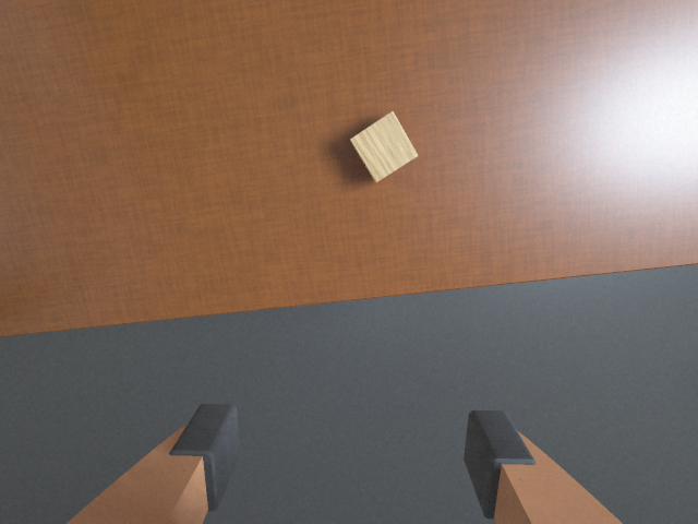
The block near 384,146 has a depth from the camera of 35.6 cm.
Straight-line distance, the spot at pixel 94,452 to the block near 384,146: 156.9 cm.
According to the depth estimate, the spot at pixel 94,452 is 133.3 cm from the camera.
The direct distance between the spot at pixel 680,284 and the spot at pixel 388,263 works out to 117.9 cm.
